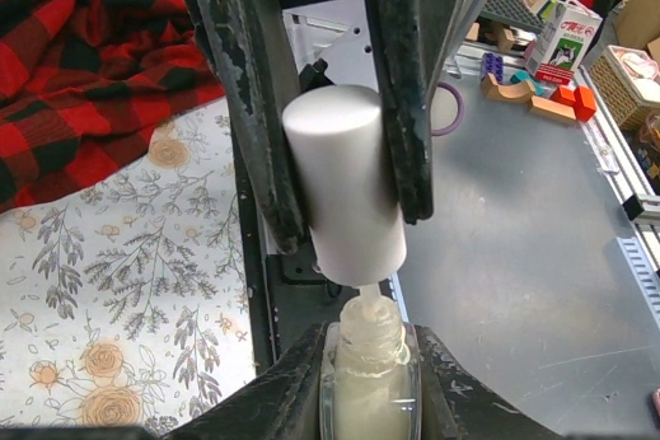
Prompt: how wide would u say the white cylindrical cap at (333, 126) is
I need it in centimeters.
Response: 1.4cm

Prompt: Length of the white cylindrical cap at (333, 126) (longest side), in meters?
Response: 0.034m

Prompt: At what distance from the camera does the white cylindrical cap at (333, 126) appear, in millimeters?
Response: 78mm

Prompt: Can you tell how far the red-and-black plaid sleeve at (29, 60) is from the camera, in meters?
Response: 0.488m

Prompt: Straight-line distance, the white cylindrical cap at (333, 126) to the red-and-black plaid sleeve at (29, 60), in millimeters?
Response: 540mm

